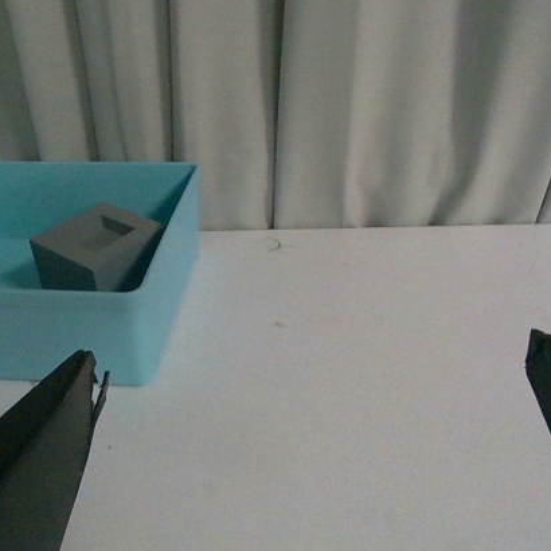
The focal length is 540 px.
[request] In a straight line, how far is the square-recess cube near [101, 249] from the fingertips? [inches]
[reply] 15.7
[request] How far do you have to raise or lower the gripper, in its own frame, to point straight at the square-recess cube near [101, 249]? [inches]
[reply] down: 7.0
